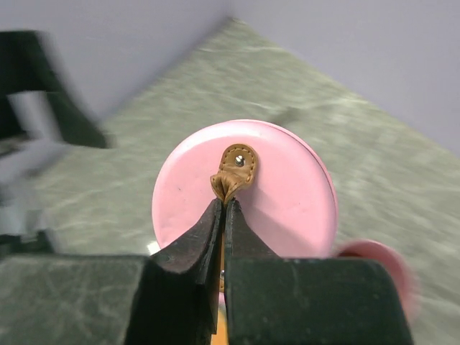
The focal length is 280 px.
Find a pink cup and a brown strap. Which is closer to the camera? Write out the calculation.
Pink cup: pixel (360, 248), depth ≈ 36.4 cm
Brown strap: pixel (233, 176), depth ≈ 14.3 cm
Compare the depths: 14.3 < 36.4
Closer: brown strap
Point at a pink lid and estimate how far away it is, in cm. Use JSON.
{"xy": [290, 204], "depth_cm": 14.7}
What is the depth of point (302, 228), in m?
0.148
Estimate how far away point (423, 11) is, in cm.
40.4
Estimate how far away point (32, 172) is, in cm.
74.0
